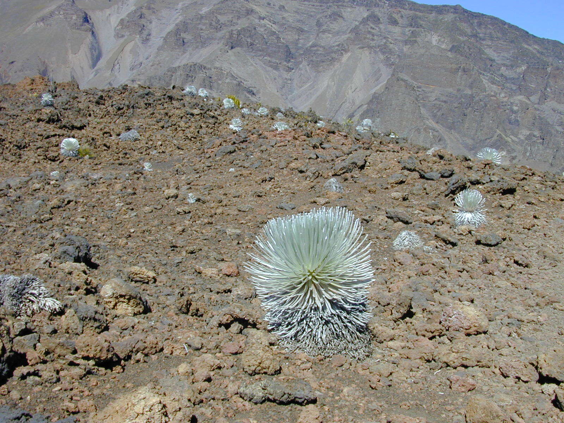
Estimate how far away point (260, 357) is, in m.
2.469
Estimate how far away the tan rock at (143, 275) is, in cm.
336.7
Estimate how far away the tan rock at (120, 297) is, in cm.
286.5
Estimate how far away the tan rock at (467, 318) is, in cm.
298.8
